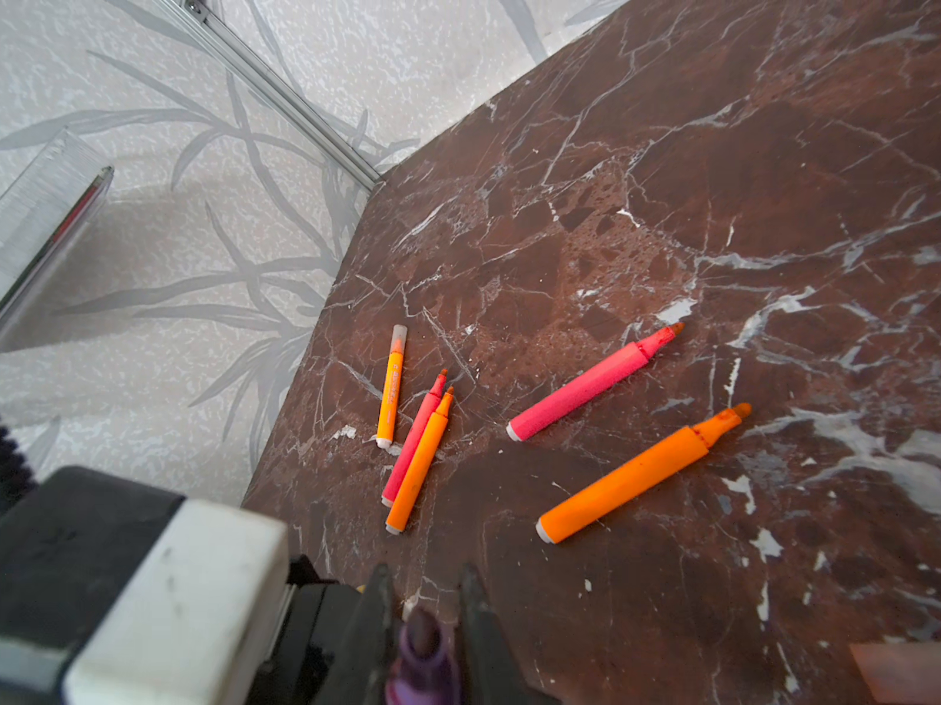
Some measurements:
### Would the gripper fingertips undershoot the red-pink pen at pixel column 416, row 436 given a forward move of 0.1 m? Answer yes or no.
Yes

### Which way do we move the orange pen at pixel column 392, row 384 to line it up with the gripper, right or left in the photo?
right

### Would you say the translucent cap at pixel column 401, row 333 sits to the left of the gripper? Answer yes or no.
Yes

